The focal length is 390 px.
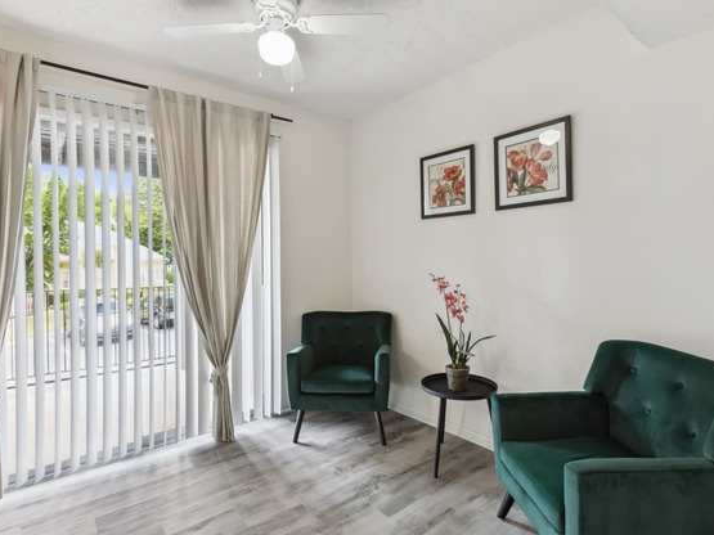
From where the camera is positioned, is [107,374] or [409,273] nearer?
[107,374]

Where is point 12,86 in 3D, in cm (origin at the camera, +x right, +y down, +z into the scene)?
(-186, -97, 206)

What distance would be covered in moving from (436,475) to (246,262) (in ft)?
6.23

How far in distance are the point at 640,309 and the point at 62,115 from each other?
3.42 meters

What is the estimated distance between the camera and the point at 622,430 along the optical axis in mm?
1814

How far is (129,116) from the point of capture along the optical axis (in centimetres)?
253

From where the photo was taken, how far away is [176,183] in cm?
259

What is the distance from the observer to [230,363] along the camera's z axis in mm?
2957

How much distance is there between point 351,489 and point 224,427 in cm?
106

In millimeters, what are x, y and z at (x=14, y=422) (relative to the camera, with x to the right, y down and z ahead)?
(-2049, 927, 2295)

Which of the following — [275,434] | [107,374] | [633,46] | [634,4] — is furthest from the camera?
[275,434]

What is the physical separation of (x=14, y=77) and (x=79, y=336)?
1.48 meters

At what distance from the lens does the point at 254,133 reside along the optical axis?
2.98 m

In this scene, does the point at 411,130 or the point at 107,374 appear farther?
the point at 411,130

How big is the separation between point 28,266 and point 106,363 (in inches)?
28.0

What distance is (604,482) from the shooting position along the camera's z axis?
1262 millimetres

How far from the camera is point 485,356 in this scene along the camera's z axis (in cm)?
269

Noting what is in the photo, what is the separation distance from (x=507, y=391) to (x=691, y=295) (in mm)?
1141

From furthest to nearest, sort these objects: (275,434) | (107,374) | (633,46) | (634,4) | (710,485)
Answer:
(275,434) → (107,374) → (633,46) → (634,4) → (710,485)

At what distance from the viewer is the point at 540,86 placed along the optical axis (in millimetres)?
2371

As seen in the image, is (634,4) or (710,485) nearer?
(710,485)

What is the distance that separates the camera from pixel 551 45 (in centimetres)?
231

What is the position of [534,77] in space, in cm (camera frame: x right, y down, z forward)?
(108, -115, 239)
